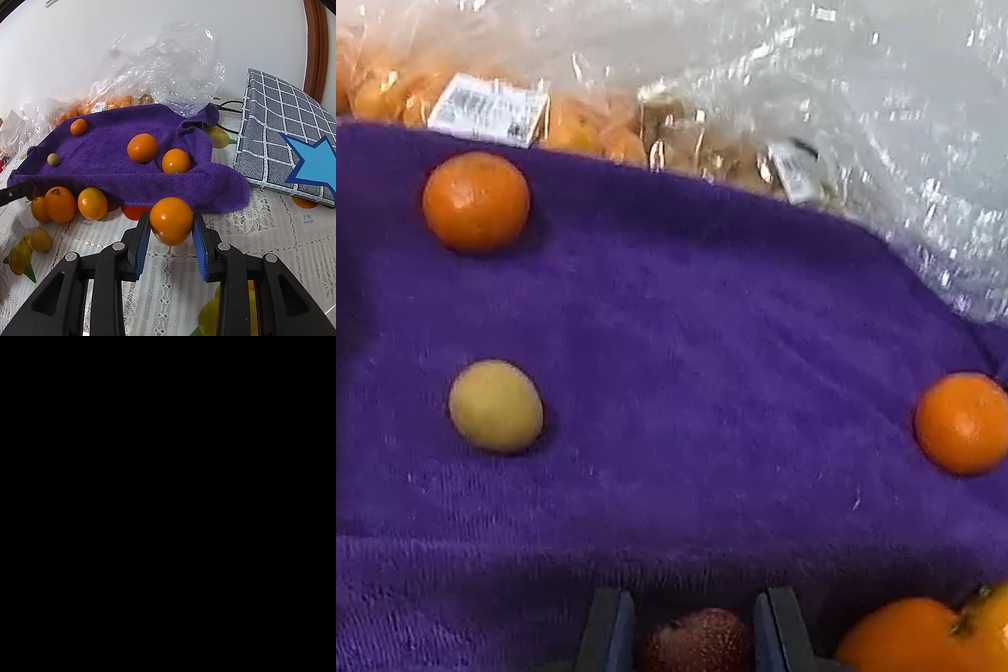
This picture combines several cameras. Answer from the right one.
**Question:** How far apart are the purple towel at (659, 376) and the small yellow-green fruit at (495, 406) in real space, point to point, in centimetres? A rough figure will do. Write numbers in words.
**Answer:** Seven centimetres.

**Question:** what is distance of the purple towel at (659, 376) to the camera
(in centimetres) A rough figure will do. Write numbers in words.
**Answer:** Twenty-three centimetres.

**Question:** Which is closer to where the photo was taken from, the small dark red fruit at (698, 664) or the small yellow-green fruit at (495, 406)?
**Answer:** The small dark red fruit.

